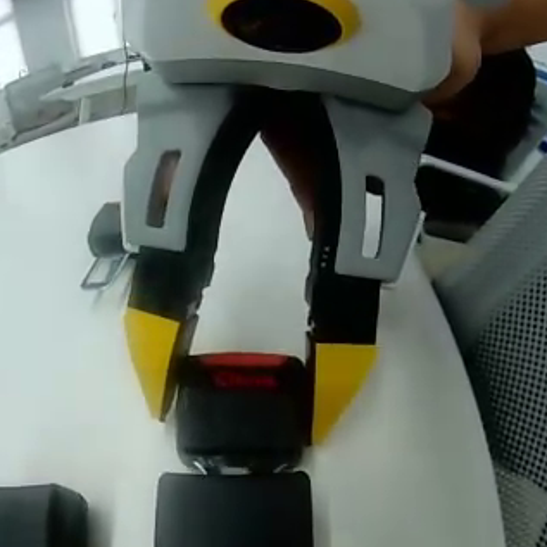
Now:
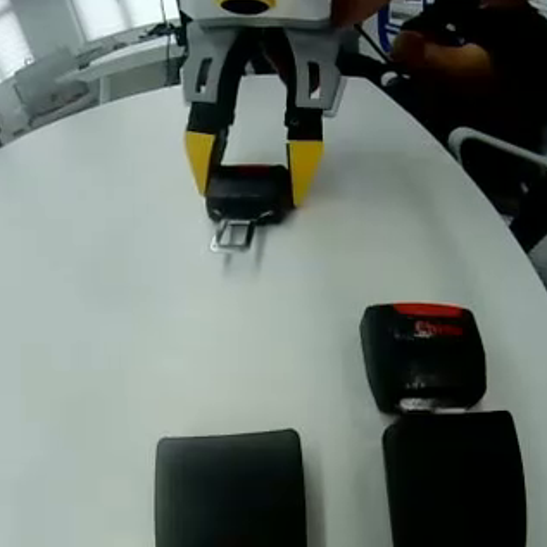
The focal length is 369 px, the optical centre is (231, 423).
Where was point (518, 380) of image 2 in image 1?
[369, 426]
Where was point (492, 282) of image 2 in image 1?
hidden
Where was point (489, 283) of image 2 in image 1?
hidden
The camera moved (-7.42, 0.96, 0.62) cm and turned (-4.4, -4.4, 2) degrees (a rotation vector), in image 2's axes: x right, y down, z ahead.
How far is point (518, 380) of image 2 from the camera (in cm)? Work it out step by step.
Same point in image 1: (369, 426)
Lens distortion: too large to triangulate
Estimated depth ≈ 14.8 cm
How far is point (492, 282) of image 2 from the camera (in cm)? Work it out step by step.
Same point in image 1: hidden, so can't triangulate
Estimated depth ≈ 17.5 cm
